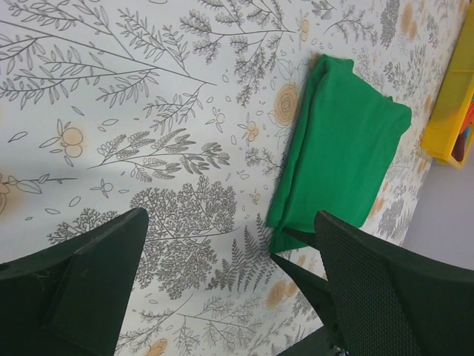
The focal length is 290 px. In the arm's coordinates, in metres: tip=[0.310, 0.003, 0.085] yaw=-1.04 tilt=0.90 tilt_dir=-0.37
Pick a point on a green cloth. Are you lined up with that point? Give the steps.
Green cloth: at (349, 129)
Going straight down, the gripper lands at: (153, 179)
Gap right in the image ≈ 0.242 m
Gap up in the image ≈ 0.005 m
Image right, in the arm's axes = (cos(yaw), sin(yaw)) = (cos(-1.04), sin(-1.04)) = (0.506, -0.862)
Image up, in the arm's axes = (-sin(yaw), cos(yaw)) = (0.862, 0.506)
Move = gap right × image right + gap up × image up = 0.242 × (0.506, -0.862) + 0.005 × (0.862, 0.506) = (0.127, -0.206) m
Target = tip + move = (0.310, 0.003) + (0.127, -0.206) = (0.437, -0.203) m
Distance to move = √(0.127² + (-0.206)²) = 0.242 m
Lined up (within 0.02 m)? 0.242 ≥ 0.02, so no
